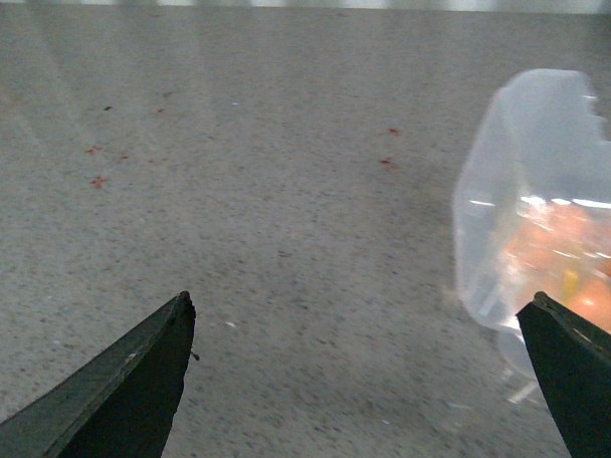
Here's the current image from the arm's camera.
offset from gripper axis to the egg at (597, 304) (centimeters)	right 12; down 6
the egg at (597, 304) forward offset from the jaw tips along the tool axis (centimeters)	6
